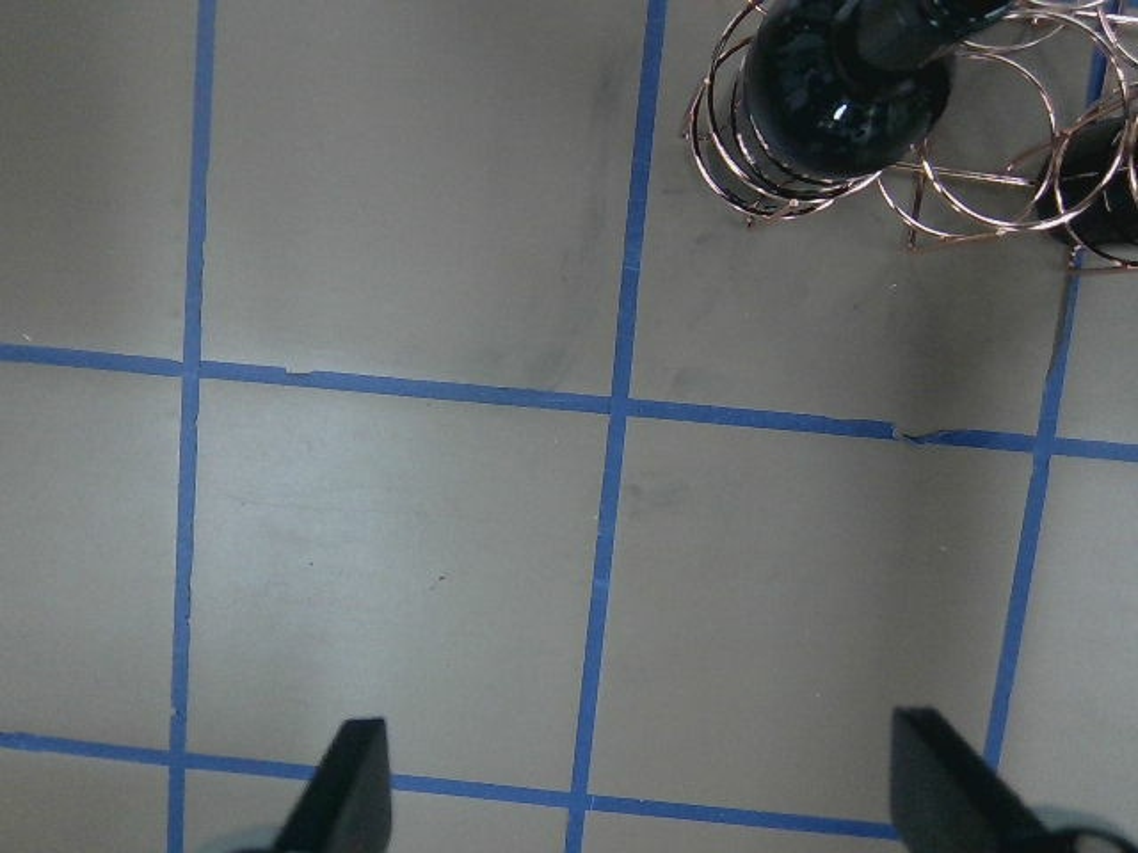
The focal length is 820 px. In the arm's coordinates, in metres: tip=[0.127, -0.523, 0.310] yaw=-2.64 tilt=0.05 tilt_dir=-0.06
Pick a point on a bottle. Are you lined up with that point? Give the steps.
Bottle: at (847, 79)
Going straight down, the gripper lands at: (619, 493)
Gap right in the image ≈ 0.073 m
Gap up in the image ≈ 0.163 m
Image right, in the arm's axes = (cos(yaw), sin(yaw)) = (cos(-2.64), sin(-2.64)) = (-0.877, -0.481)
Image up, in the arm's axes = (-sin(yaw), cos(yaw)) = (0.481, -0.877)
Move = gap right * image right + gap up * image up = 0.073 * (-0.877, -0.481) + 0.163 * (0.481, -0.877) = (0.014, -0.178) m
Goal = tip + move = (0.127, -0.523) + (0.014, -0.178) = (0.141, -0.701) m
Length of the move = sqrt(0.014^2 + (-0.178)^2) = 0.179 m
Lined up (within 0.02 m)? 0.179 >= 0.02, so no
